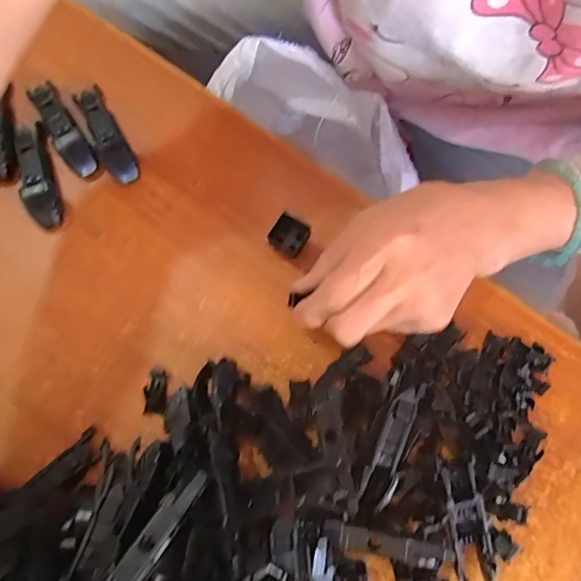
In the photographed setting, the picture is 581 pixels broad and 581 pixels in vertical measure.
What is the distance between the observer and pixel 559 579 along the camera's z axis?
0.245 meters

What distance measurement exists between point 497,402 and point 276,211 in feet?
0.549

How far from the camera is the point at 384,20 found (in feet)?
0.998

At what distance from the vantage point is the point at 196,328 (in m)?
0.289

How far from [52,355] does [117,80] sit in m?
0.186

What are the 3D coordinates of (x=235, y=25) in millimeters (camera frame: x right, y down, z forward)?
(-51, -242, 477)

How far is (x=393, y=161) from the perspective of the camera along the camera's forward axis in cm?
37.9

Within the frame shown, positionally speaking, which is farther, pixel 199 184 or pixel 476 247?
pixel 199 184

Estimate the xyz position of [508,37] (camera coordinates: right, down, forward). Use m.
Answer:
(0.120, -0.138, 0.283)

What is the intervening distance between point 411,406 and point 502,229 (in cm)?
10.9

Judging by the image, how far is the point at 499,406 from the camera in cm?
26.1

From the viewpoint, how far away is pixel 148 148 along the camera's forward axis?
325 millimetres

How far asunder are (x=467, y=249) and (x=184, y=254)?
0.162 metres

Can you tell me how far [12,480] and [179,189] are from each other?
0.196 metres

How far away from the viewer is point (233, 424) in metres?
0.257

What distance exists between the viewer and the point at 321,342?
285mm

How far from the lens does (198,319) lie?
29.0cm

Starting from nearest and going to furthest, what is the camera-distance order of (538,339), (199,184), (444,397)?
1. (444,397)
2. (538,339)
3. (199,184)

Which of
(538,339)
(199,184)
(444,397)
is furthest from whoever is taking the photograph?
(199,184)

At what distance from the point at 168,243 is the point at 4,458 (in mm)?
155

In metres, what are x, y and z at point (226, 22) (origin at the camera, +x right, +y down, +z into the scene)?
(-0.059, -0.243, 0.473)

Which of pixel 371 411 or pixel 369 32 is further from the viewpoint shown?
pixel 369 32
